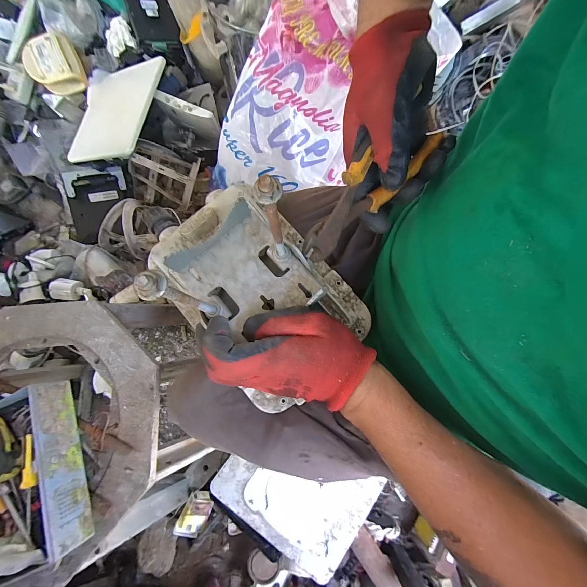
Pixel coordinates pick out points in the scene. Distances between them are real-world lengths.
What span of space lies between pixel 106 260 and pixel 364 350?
819 millimetres

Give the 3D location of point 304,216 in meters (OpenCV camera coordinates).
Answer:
(0.014, -0.104, 0.347)

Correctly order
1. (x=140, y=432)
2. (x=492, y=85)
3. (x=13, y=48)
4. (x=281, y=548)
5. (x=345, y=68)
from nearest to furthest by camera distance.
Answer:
(x=140, y=432) → (x=345, y=68) → (x=281, y=548) → (x=492, y=85) → (x=13, y=48)

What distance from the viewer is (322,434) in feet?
0.948

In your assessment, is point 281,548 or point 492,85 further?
point 492,85

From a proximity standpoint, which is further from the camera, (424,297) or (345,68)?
(345,68)

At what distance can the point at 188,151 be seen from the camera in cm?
80.3

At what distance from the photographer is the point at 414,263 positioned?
25.3 centimetres

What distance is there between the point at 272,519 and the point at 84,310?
21.50 inches

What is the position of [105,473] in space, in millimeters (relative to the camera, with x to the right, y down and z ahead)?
(-275, 262, 376)

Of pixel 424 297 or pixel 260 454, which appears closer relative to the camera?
pixel 424 297

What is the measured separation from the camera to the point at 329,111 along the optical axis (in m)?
0.491

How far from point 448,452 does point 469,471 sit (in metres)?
0.020

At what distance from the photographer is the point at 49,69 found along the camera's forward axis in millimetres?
739

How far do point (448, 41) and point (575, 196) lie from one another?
1.924ft

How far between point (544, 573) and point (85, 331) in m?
0.581

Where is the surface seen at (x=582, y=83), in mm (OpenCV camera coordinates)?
(173, -125, 154)

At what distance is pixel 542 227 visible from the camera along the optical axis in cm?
17.9

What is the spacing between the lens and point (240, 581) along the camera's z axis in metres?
0.641

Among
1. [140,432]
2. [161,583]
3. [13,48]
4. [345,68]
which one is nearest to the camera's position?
[140,432]

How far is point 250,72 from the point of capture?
46.9cm

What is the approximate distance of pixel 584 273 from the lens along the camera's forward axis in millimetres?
166

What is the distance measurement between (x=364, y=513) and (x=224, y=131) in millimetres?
892
